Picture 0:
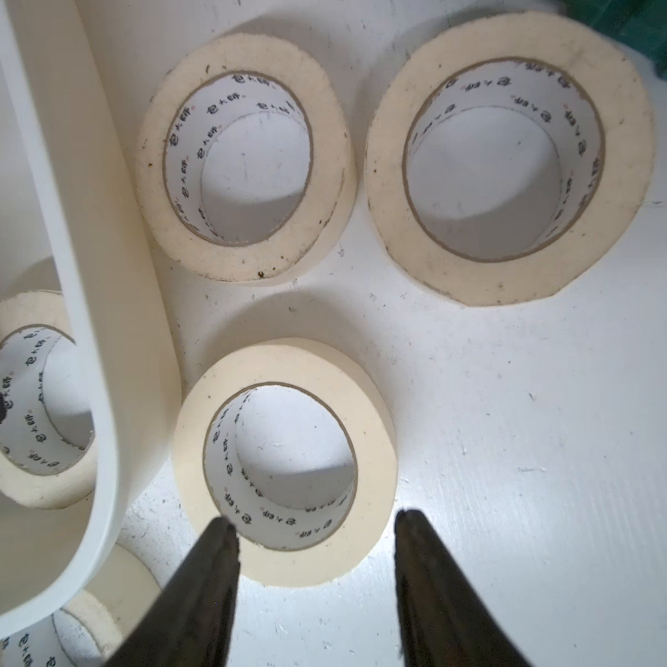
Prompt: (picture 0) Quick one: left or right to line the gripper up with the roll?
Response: Right.

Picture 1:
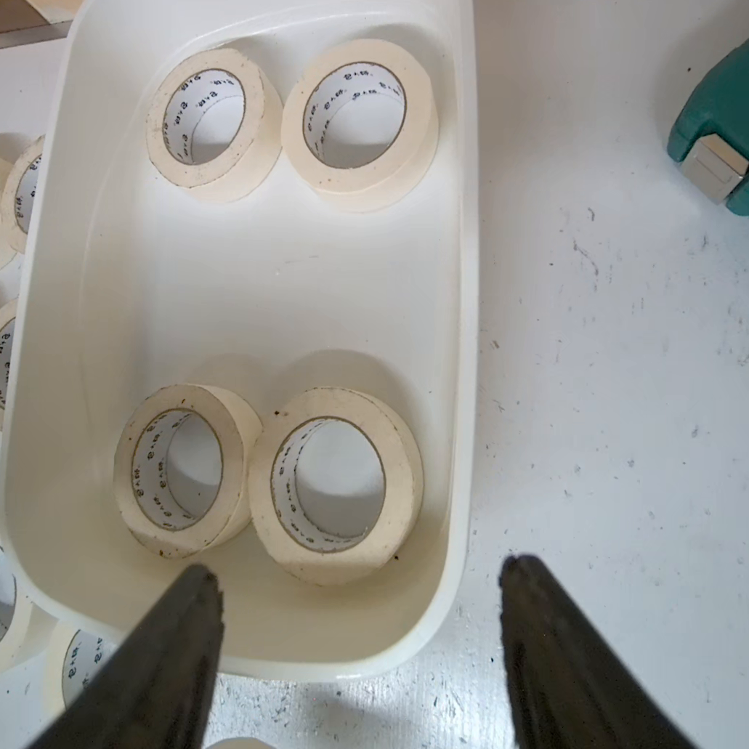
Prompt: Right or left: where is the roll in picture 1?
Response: Left.

